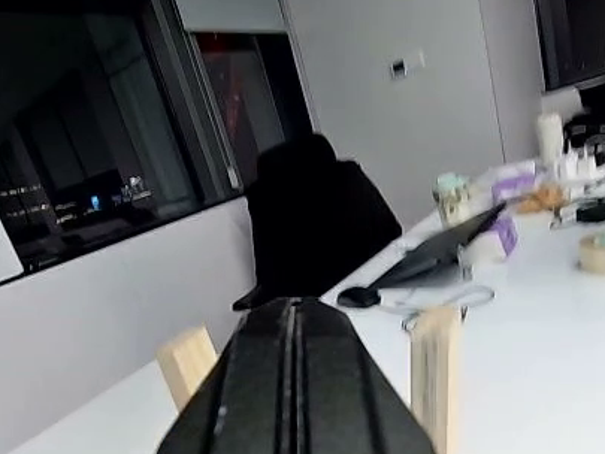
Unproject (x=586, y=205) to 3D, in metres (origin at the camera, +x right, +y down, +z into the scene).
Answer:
(0.623, -0.045, 1.002)

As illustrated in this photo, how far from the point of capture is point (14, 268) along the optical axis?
1.276 m

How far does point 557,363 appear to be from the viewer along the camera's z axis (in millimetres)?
513

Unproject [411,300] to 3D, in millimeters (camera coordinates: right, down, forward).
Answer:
(201, 137, 820)

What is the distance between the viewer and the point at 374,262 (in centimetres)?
112.9

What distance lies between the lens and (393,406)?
0.062 m

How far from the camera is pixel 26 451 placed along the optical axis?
2.224 feet

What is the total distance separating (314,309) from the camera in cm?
8.5

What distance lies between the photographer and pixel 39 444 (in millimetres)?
689

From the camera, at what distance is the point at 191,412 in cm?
6.3
